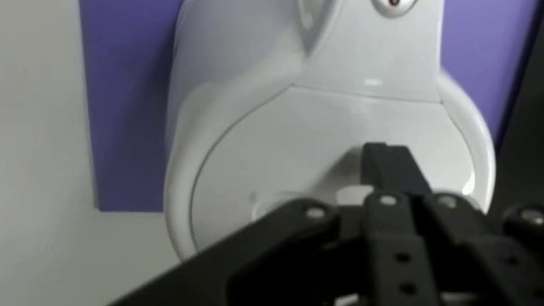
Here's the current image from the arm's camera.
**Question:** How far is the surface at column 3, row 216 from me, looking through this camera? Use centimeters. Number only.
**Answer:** 39.4

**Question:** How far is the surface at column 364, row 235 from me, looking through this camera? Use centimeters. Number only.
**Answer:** 11.3

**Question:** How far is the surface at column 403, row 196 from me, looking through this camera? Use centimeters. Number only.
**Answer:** 13.0

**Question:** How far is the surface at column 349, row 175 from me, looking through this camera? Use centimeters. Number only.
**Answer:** 18.1

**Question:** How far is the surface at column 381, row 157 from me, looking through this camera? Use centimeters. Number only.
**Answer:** 15.4

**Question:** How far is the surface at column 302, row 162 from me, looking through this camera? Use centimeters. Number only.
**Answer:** 17.6

